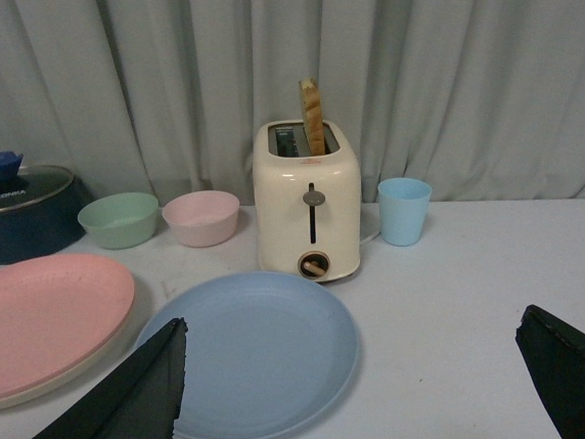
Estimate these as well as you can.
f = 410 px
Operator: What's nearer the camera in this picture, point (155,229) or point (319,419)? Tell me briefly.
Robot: Looks like point (319,419).
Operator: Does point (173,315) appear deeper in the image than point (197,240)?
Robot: no
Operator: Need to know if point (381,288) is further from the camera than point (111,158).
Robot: no
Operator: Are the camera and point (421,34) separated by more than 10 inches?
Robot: yes
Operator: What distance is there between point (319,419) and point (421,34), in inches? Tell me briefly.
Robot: Around 19.3 inches.
